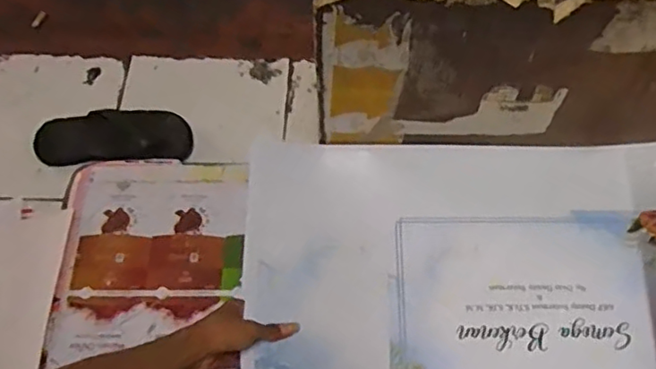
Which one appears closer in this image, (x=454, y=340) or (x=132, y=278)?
(x=454, y=340)

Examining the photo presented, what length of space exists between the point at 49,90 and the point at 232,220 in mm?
502

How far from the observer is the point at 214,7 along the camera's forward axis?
58.57 inches

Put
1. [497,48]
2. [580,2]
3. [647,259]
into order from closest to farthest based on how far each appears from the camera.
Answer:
[580,2] < [497,48] < [647,259]

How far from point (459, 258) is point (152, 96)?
664 millimetres

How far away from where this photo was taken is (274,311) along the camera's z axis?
0.73 metres

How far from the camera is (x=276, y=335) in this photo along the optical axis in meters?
0.72

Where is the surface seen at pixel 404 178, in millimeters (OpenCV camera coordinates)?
(110, -8, 848)

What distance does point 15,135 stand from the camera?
1.11 metres

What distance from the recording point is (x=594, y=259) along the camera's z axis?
31.24 inches

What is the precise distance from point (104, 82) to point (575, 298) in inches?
35.62

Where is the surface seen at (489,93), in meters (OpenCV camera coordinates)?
(0.211, -0.118, 0.776)

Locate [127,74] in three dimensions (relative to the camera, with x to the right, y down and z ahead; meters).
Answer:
(-0.374, -0.206, 1.164)

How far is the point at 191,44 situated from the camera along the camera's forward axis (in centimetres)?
151.4

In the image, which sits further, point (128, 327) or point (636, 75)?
point (128, 327)

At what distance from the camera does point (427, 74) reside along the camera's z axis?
0.75 m

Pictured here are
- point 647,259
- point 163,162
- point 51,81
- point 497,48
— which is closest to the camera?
point 497,48

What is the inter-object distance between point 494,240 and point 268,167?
1.117 feet

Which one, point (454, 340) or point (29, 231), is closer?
point (454, 340)

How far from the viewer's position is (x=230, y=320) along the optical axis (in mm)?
677

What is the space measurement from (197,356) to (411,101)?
1.354 feet

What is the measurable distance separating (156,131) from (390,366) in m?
0.62

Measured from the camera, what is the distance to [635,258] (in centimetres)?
79.5
